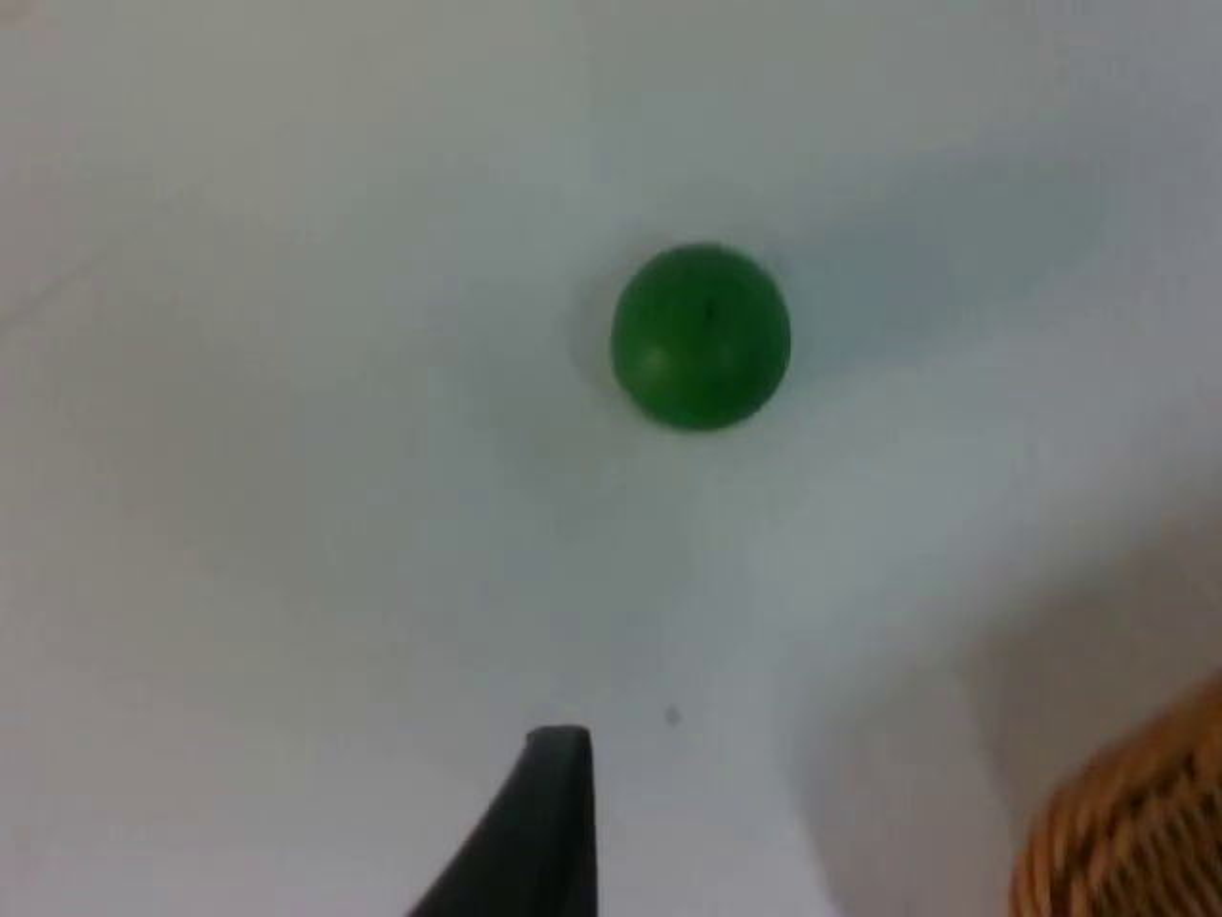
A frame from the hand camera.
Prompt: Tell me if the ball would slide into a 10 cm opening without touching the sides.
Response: yes

